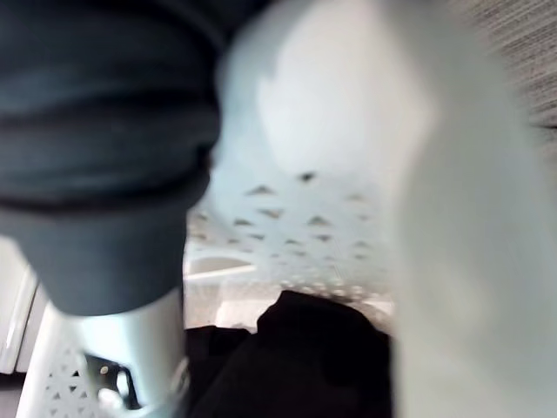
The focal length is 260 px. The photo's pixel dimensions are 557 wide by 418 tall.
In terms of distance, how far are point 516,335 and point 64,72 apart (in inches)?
4.76

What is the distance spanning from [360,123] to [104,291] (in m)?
0.067

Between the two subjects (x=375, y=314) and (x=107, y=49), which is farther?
(x=375, y=314)

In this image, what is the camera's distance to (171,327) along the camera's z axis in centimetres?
7.2

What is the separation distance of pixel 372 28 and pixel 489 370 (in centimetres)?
10.3

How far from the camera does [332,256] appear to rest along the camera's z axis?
0.378 feet

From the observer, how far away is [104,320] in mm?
63

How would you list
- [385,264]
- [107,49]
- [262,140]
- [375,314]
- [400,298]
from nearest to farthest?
[107,49] < [262,140] < [400,298] < [385,264] < [375,314]

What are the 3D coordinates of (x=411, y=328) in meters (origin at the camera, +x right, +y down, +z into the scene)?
(0.046, 0.037, 0.088)

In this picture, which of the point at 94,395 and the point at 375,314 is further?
the point at 375,314

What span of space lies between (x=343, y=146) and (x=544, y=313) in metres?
0.074

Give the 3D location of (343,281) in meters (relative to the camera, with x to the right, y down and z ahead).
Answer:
(0.038, 0.034, 0.141)

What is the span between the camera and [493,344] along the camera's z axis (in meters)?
0.080

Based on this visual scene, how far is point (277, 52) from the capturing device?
0.049 m

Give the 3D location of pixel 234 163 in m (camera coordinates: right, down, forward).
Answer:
(-0.010, -0.015, 0.069)

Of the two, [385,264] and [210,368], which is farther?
[210,368]

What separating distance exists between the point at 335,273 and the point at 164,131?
10.8 centimetres

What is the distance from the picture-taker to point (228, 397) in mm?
123

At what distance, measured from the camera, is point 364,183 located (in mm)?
66

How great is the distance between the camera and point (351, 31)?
4.5 centimetres

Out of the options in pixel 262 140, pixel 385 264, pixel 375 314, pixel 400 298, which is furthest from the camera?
pixel 375 314

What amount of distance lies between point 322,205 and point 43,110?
0.066 meters

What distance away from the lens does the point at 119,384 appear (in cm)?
7.1
